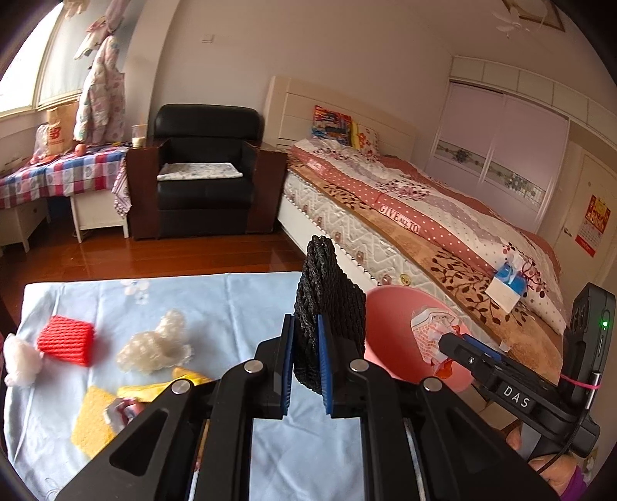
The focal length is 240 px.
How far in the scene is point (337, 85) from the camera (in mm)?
1726

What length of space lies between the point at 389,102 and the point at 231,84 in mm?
1635

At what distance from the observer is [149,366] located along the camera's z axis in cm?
19.5

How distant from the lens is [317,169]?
1.178 m

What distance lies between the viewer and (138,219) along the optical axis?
107.7 cm

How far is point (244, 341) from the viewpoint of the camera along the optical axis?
11.33 inches

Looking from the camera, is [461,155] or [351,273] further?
[461,155]

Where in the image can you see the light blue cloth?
[239,308]

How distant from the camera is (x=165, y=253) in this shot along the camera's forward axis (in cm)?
113.9

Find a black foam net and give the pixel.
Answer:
[328,308]

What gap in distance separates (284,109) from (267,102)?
151mm

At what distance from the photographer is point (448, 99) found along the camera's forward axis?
225.7 cm

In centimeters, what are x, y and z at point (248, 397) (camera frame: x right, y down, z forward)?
(-1.8, 4.3, 6.4)

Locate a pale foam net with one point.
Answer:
[158, 345]

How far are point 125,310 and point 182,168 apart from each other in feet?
4.005

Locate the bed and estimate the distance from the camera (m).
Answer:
(424, 215), 0.717 m

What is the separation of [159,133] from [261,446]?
1.807 meters

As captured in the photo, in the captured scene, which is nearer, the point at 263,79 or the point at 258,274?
the point at 258,274

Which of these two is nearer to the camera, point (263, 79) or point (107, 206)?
point (107, 206)

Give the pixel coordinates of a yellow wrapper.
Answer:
(100, 416)

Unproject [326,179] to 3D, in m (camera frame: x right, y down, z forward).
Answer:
(0.096, -0.403, 1.106)

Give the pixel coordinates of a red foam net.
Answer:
[67, 339]

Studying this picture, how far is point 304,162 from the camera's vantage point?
4.335 ft
